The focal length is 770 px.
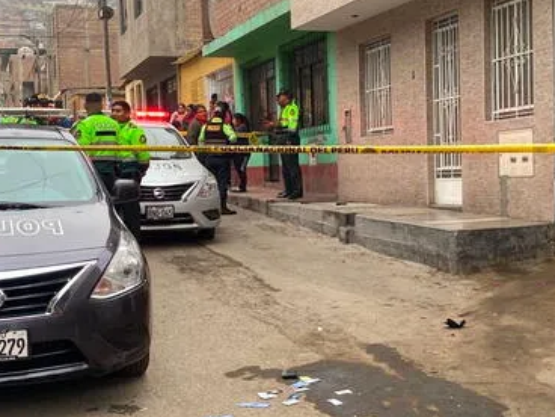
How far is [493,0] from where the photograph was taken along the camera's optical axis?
8928 mm

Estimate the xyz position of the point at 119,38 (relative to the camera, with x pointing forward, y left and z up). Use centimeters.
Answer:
(2681, 550, 593)

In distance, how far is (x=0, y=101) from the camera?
246 feet

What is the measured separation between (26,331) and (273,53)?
12397 millimetres

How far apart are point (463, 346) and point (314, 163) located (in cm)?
862

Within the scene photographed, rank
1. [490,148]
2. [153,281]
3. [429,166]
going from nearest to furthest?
1. [490,148]
2. [153,281]
3. [429,166]

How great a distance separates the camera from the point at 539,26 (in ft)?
26.2

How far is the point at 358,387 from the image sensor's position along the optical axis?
15.0ft

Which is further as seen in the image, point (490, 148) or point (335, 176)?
point (335, 176)

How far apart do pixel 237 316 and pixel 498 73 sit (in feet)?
15.3

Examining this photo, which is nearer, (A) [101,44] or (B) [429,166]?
(B) [429,166]

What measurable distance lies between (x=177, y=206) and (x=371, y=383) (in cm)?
505

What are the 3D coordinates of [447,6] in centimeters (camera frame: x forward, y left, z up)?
(968, -218, 258)

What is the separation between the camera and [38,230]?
4385 mm

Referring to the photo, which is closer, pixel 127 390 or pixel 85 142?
pixel 127 390

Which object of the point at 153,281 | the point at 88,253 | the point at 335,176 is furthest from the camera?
the point at 335,176

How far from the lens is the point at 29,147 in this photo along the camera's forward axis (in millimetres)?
5554

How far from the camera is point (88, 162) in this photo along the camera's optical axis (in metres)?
5.66

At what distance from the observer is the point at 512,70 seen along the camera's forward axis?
870 centimetres

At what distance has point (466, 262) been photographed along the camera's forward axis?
7619mm

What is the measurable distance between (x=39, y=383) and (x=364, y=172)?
862cm

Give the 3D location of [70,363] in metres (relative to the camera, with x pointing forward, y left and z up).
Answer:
(4.04, 1.07, -0.80)

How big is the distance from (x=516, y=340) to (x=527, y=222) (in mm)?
2777
